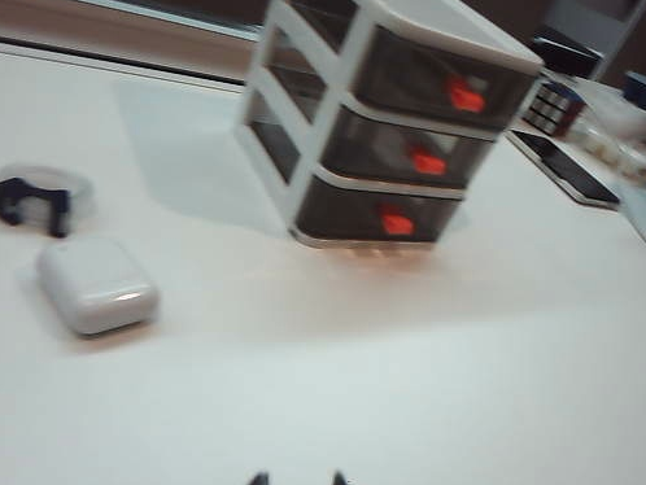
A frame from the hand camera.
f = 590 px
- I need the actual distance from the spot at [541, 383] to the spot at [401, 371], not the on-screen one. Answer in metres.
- About 0.103 metres, straight-line.
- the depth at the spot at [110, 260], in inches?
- Around 11.5 inches.
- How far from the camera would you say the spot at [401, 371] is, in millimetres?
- Estimated at 330 millimetres.
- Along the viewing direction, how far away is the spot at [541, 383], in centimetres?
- I'd estimate 36.6 centimetres.
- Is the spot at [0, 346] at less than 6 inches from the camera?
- No.
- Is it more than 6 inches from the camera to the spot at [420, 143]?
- Yes.
